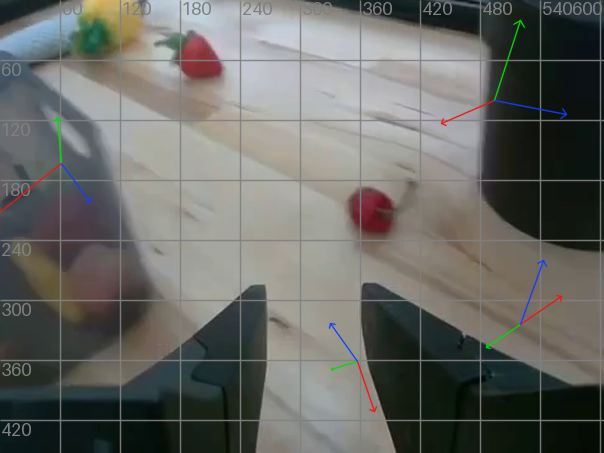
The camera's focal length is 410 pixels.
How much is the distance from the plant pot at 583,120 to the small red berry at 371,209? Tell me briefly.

It's about 8.6 centimetres.

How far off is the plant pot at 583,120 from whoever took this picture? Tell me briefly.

About 14.5 centimetres.

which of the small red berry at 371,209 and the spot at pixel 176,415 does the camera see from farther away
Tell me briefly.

I think the small red berry at 371,209.

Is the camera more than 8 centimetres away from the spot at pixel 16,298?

yes

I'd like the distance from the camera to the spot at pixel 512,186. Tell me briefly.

Looks like 18.7 centimetres.

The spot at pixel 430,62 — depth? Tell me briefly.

About 31.5 centimetres from the camera.

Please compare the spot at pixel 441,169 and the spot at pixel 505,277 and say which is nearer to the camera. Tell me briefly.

The spot at pixel 505,277, it seems.

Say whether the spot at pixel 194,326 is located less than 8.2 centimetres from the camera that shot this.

no

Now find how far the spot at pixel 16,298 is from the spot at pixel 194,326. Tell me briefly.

6.8 centimetres

